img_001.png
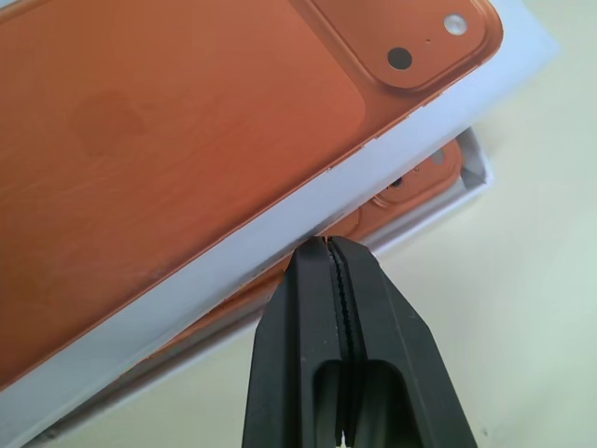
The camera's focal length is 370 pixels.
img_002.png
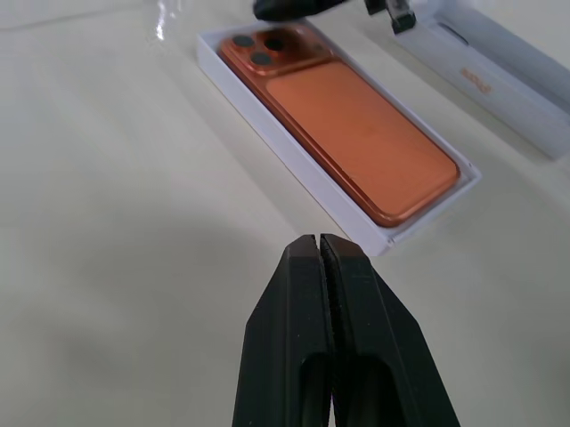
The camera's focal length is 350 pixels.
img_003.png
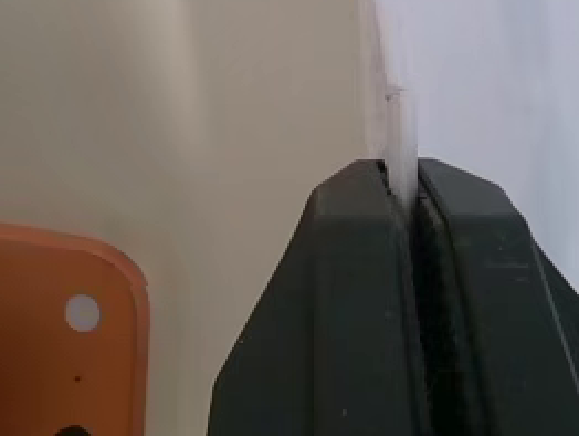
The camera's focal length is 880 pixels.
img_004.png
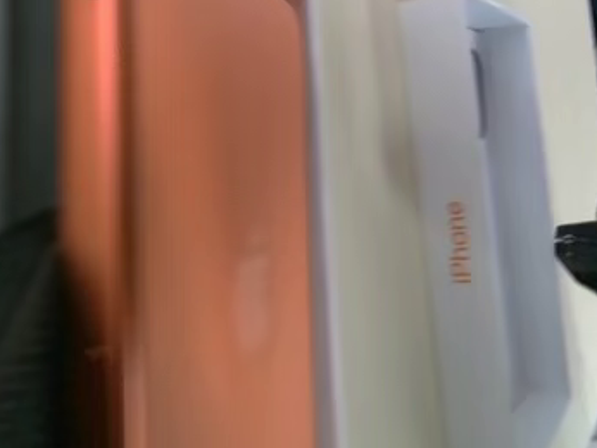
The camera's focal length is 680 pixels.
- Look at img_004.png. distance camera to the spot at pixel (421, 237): 28.1 cm
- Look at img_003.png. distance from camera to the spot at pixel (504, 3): 14.0 cm
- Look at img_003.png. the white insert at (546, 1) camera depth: 14.6 cm
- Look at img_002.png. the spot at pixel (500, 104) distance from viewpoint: 27.4 cm
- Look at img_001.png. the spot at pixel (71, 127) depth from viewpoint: 9.6 cm
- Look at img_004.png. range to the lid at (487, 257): 26.7 cm
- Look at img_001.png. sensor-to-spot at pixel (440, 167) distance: 14.4 cm
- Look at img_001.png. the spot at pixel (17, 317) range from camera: 8.5 cm
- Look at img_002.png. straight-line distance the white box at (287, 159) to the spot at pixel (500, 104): 19.6 cm
